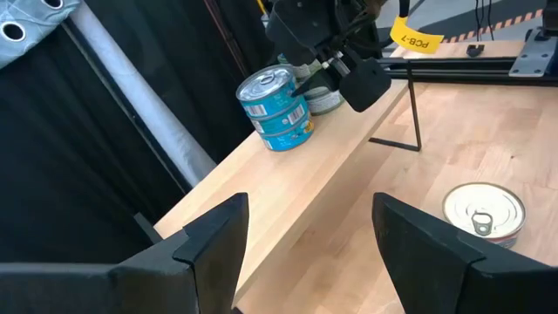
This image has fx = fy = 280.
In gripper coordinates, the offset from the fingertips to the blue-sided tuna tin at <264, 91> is 3.3 centimetres left, 1.3 centimetres up and 28.2 centimetres forward.
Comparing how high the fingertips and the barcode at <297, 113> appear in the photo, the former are lower.
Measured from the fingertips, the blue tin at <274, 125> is 28.5 centimetres away.
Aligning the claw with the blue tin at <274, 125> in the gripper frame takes 2.1 centimetres left and 3.2 centimetres down.
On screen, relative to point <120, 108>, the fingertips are lower.
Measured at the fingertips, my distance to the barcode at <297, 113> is 29.2 centimetres.
